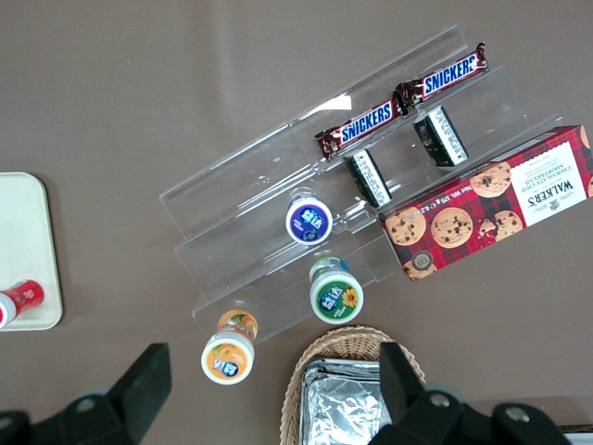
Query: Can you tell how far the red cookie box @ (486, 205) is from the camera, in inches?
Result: 16.0 in.
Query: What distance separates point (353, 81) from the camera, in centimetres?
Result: 54.9 cm.
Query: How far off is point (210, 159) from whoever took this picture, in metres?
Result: 0.564 m.
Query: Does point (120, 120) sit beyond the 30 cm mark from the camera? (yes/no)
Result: Yes.
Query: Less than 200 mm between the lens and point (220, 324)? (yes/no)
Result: No.
